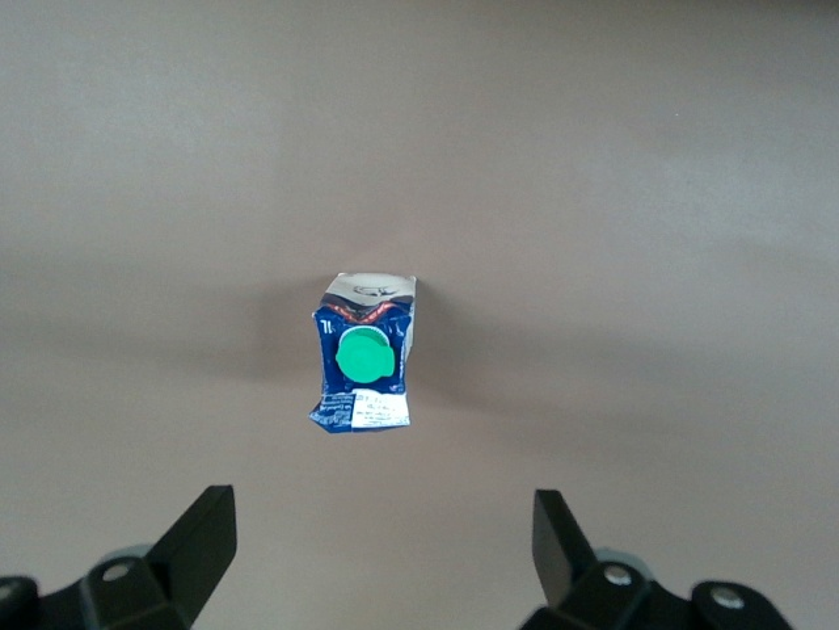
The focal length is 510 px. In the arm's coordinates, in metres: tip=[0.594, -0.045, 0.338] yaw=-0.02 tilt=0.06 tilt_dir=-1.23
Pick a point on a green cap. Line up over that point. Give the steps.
Green cap: pixel (365, 357)
Going straight down, the gripper lands at: (397, 368)
Error right in the picture ≈ -0.019 m
Error up in the picture ≈ 0.009 m
Picture right, in the arm's axes = (cos(yaw), sin(yaw)) = (cos(-0.02), sin(-0.02)) = (1.000, -0.020)
Picture up, in the arm's axes = (-sin(yaw), cos(yaw)) = (0.020, 1.000)
Move = error right · picture right + error up · picture up = -0.019 · (1.000, -0.020) + 0.009 · (0.020, 1.000) = (-0.019, 0.009) m
Target = tip + move = (0.594, -0.045) + (-0.019, 0.009) = (0.575, -0.036) m
Length of the move = √((-0.019)² + 0.009²) = 0.021 m
Lined up to begin with (within 0.02 m)? 0.021 ≥ 0.02, so no
